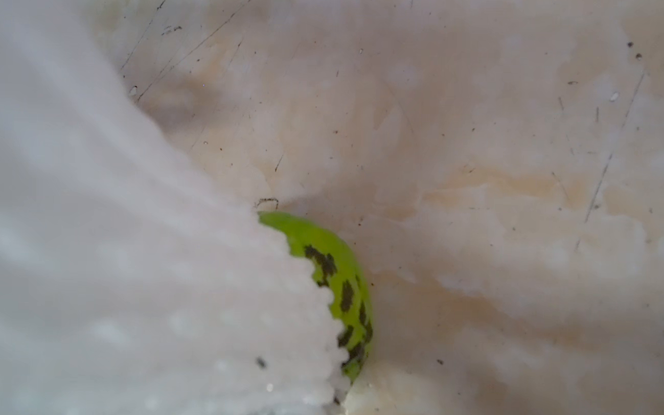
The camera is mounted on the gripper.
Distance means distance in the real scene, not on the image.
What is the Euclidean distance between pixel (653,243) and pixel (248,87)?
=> ~0.190 metres
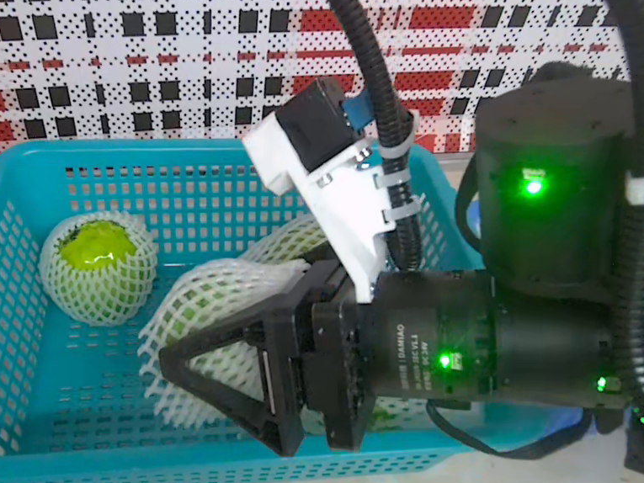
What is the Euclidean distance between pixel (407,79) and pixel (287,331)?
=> ~0.473 metres
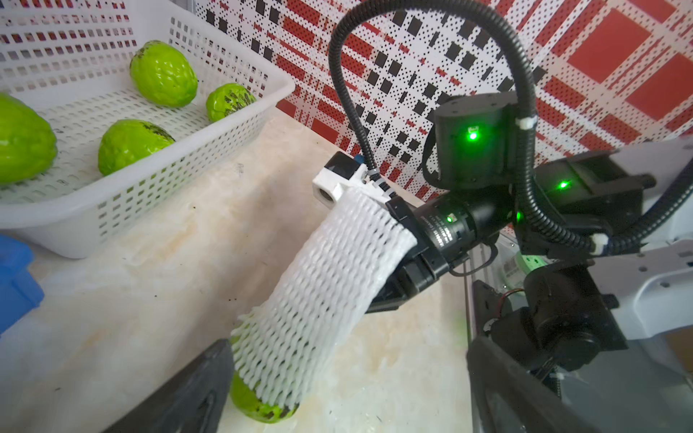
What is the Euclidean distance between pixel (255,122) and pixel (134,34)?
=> ~0.221 metres
